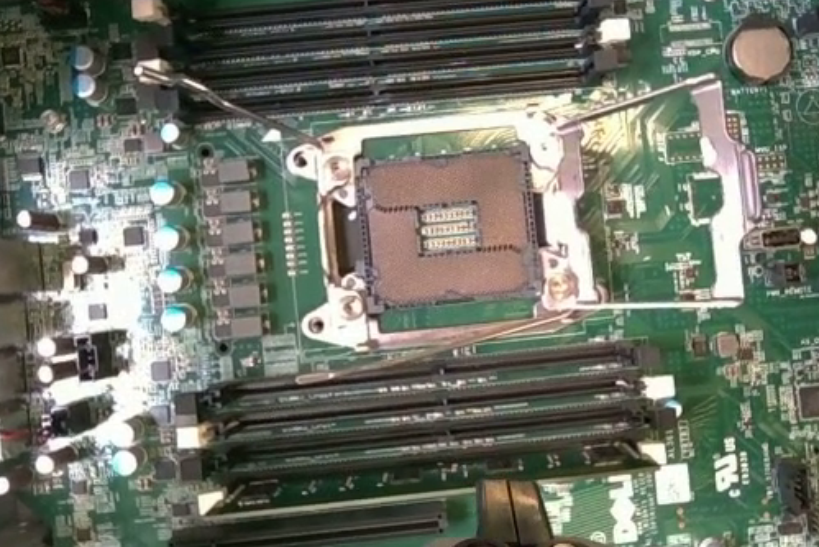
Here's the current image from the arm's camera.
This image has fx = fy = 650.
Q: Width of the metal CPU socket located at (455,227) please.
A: Probably around 5.8 centimetres.
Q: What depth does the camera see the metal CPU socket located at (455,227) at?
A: That's 22.0 centimetres.
